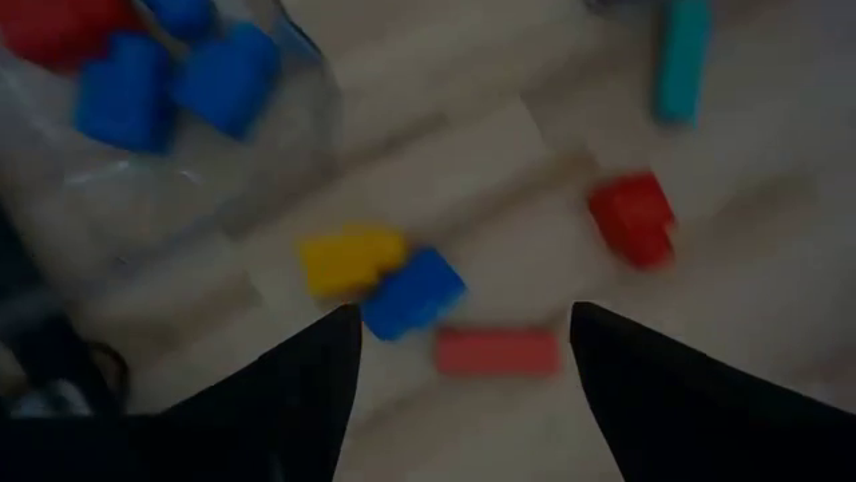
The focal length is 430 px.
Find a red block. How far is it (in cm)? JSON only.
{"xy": [476, 352], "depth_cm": 26.3}
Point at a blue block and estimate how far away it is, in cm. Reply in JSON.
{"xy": [415, 296], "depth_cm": 24.1}
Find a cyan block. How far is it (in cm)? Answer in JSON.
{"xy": [688, 22], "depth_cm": 27.4}
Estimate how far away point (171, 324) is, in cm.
25.9
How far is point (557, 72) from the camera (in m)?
0.28
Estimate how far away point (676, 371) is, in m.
0.07
